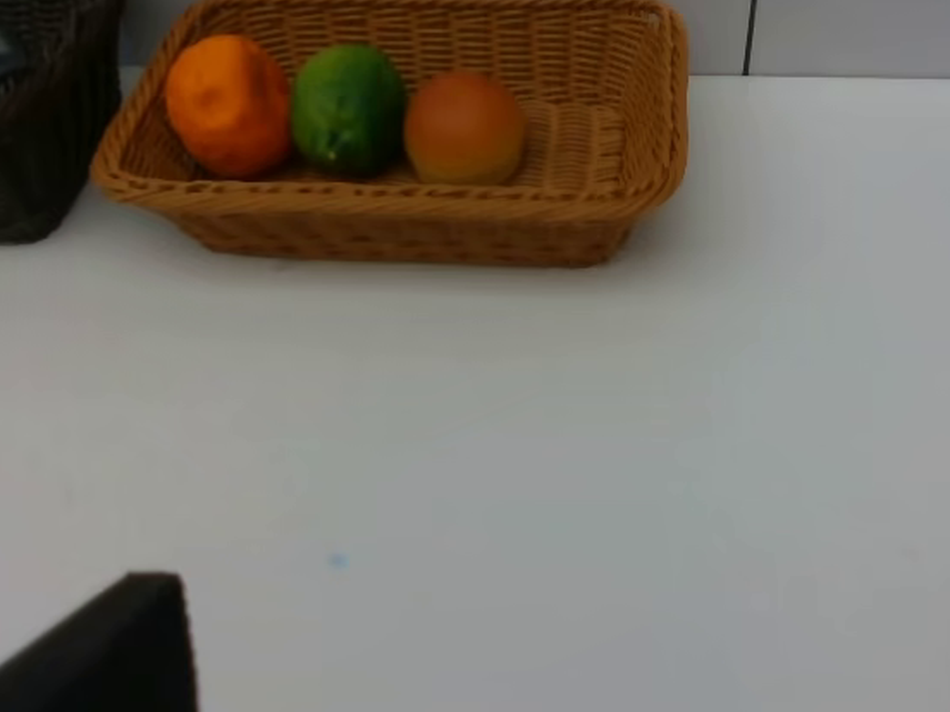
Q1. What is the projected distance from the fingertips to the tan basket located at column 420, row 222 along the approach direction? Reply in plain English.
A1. The tan basket is 39.8 cm ahead.

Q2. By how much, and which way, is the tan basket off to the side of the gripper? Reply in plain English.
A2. I'd say 5.2 cm left.

